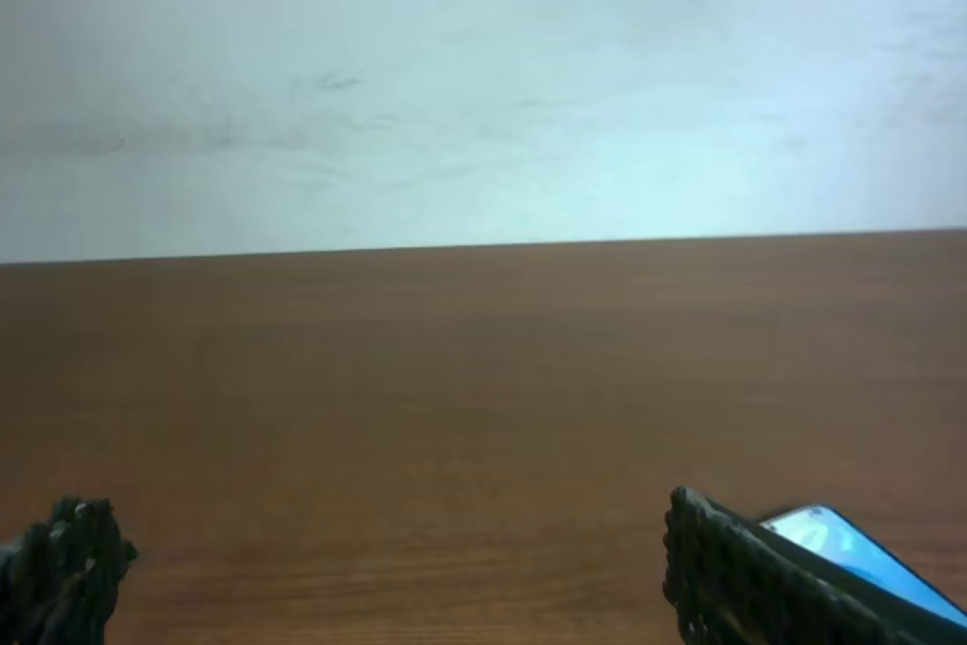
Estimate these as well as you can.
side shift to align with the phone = right 0.21 m
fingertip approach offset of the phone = 0.14 m
